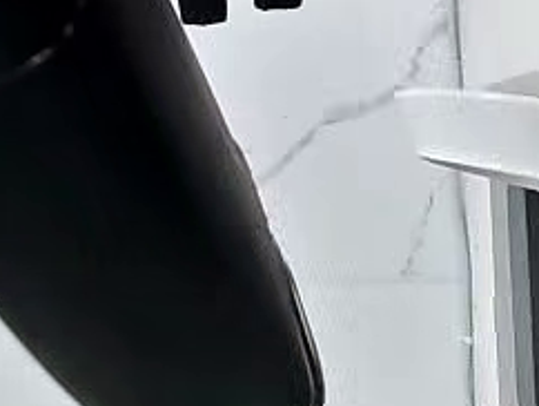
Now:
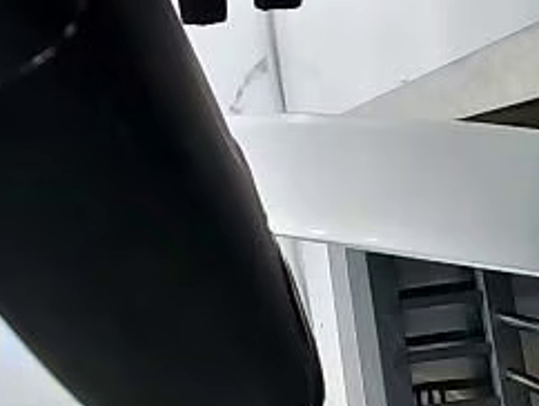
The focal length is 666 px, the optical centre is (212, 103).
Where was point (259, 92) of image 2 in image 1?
[439, 53]
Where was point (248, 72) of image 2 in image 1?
[430, 35]
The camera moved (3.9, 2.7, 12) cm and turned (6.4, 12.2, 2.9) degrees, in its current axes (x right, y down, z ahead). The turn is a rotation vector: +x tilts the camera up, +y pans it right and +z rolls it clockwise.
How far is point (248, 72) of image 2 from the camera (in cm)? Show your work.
Match in image 1: (430, 35)
Lens distortion: small
With the camera's turn undone = (430, 35) rotated by (-6.4, -12.2, -2.9) degrees = (279, 104)
Shift in y = 104 - 72 = 32 px
Pixels from centre = 104 - 103 = 1 px
Depth = (focal length · move down - pixels from centre · move ahead) / shift = (666 · 2.7 - 1 · 12) / 32 = (1798.2 - 12) / 32 = 1786.2 / 32 = 55.8 cm
